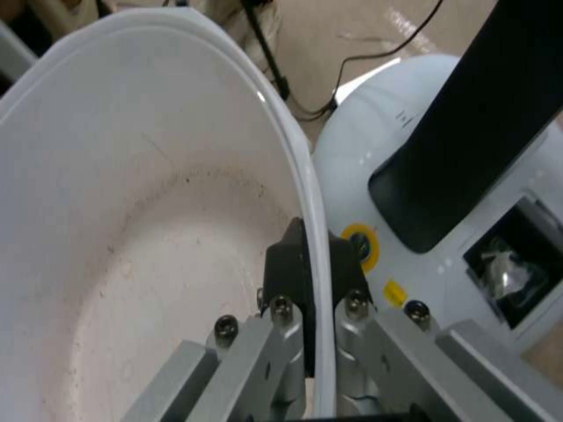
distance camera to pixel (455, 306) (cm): 52.4
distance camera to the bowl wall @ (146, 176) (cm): 21.7
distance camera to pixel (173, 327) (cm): 20.3
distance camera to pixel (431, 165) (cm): 57.3
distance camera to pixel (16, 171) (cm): 18.3
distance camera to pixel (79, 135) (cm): 19.5
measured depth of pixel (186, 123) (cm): 19.7
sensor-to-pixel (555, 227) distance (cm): 53.8
